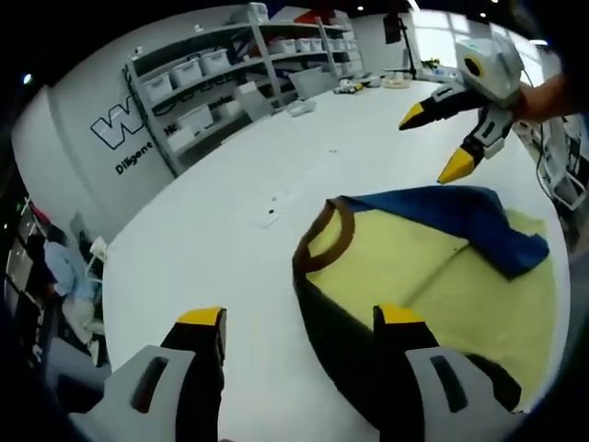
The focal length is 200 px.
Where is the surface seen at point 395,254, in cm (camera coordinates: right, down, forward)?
(11.7, 4.1, 21.3)

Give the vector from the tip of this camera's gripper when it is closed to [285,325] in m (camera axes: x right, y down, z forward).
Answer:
(-0.011, 0.065, 0.069)

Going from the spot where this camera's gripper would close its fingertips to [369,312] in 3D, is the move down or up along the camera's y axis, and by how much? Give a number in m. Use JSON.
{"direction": "down", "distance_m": 0.043}

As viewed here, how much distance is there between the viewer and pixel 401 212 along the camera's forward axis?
0.25 metres

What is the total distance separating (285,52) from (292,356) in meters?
3.05

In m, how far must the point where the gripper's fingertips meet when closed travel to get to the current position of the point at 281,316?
0.10

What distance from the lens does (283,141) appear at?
58.8 cm

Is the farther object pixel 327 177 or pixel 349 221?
pixel 327 177

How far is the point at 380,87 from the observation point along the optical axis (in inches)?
40.42

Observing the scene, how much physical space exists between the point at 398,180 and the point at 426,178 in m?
0.06

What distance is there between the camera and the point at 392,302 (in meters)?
0.17

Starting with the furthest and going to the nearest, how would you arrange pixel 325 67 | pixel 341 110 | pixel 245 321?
pixel 325 67 > pixel 341 110 > pixel 245 321

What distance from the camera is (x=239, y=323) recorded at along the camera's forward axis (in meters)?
0.21

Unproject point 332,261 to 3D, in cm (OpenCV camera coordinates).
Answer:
(4.2, 5.1, 23.1)

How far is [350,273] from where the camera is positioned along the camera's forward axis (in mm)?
214

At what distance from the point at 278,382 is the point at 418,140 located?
54.8cm

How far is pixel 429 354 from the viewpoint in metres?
0.05

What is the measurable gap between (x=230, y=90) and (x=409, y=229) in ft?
9.37

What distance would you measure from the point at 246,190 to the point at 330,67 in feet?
11.86

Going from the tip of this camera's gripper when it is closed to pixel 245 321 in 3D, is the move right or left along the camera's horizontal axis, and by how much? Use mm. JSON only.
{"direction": "left", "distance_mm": 61}

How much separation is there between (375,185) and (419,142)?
0.22 m

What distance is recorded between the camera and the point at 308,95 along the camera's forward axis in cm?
119.8

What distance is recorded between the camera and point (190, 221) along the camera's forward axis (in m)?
0.41

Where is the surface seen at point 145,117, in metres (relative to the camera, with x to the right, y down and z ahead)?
(-1.707, -1.149, 1.455)

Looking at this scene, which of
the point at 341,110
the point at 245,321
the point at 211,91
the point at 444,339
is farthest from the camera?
the point at 211,91

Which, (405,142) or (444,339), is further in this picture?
(405,142)

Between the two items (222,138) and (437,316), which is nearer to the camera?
(437,316)
